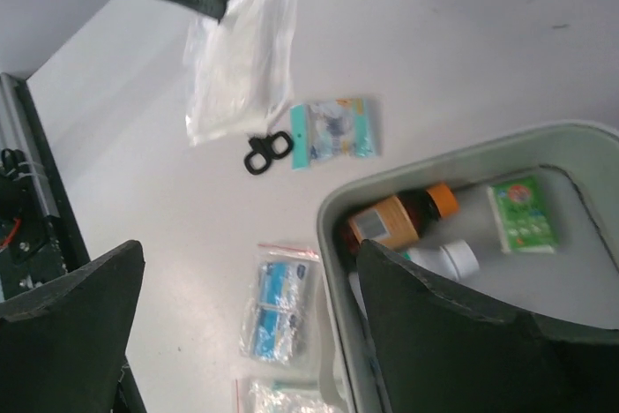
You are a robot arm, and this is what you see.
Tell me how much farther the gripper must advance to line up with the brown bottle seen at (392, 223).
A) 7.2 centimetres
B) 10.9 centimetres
B)
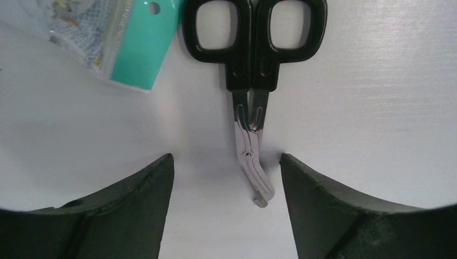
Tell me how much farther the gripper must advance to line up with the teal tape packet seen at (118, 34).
1.0 centimetres.
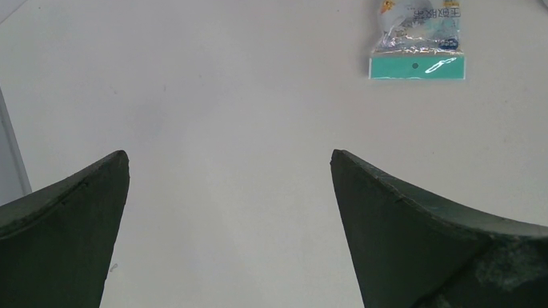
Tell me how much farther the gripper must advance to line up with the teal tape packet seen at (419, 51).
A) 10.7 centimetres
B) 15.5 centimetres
B)
